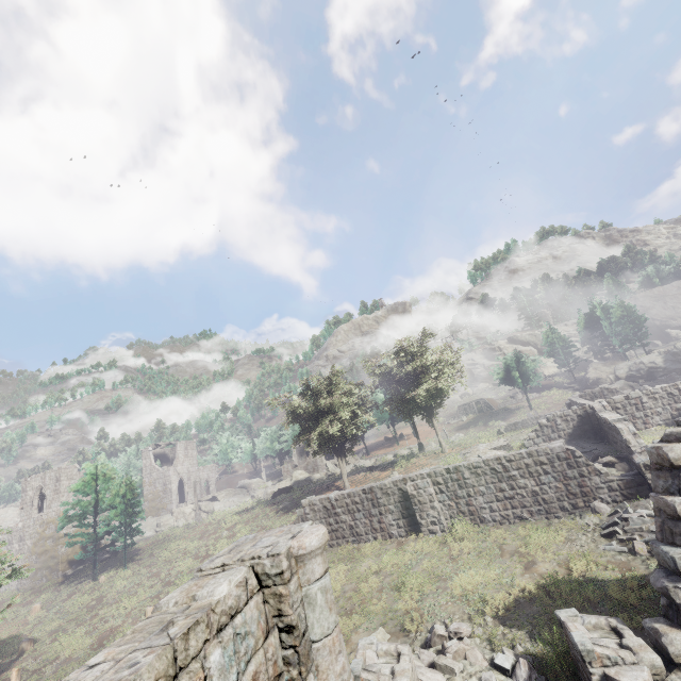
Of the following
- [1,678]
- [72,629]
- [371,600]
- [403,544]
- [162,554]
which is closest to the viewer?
[371,600]

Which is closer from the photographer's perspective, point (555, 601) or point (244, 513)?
point (555, 601)

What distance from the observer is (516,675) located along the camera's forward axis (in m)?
8.20

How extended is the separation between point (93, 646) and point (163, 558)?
10.9m

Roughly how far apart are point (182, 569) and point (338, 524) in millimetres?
14044

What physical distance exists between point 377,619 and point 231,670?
12.1 meters

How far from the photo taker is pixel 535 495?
620 inches

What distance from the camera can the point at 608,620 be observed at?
779 cm

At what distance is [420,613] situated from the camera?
1220 cm

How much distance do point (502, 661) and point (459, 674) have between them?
1168mm

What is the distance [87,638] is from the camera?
19.5m

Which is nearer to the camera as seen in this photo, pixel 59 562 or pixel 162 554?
pixel 162 554

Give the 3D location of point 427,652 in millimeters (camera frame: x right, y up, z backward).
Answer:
(2408, -8670, -9453)

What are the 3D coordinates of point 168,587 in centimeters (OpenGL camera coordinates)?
(-1148, -1653, -2275)

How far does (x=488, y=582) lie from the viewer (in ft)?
41.0

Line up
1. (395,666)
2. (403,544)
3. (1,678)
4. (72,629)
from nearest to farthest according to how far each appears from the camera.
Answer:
(395,666), (403,544), (1,678), (72,629)

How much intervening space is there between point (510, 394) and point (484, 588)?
178ft

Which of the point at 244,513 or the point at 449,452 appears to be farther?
the point at 244,513

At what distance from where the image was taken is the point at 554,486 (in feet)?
50.6

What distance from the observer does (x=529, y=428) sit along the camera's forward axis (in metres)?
30.3

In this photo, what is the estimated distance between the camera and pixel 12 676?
10.6 meters

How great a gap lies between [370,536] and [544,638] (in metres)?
10.8

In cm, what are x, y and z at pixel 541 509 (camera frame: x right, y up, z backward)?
(920, -774, -1562)
